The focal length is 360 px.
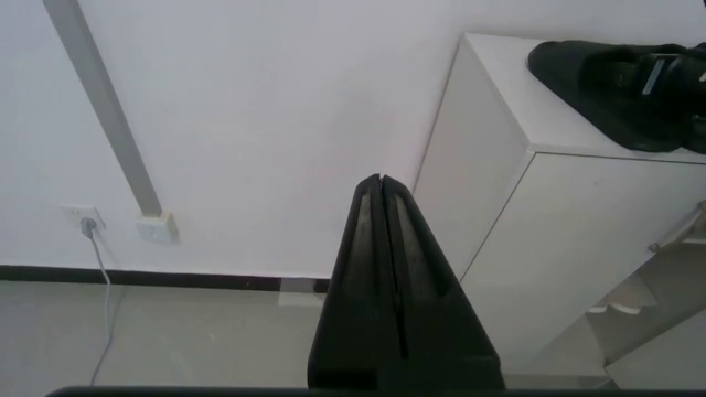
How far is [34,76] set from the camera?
52.5cm

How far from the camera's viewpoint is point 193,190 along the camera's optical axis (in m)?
0.69

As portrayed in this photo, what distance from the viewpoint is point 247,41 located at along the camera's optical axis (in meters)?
0.50

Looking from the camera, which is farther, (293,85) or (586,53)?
(293,85)

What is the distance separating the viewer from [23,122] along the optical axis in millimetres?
578

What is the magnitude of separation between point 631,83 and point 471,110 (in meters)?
0.16

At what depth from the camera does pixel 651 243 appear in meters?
0.42

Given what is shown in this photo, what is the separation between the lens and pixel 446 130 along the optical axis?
525mm

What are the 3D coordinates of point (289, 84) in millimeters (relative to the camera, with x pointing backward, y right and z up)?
(-542, -94, 180)

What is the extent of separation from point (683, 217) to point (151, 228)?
32.93 inches

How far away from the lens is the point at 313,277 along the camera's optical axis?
0.91 m

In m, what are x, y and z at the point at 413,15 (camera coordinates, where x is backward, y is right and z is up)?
(-0.481, 0.082, 0.253)

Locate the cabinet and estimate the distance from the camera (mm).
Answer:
(498, 165), 360 mm

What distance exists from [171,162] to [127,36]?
0.22m

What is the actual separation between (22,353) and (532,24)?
1173mm

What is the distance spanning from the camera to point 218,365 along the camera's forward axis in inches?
31.99

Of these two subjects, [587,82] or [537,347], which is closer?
[587,82]
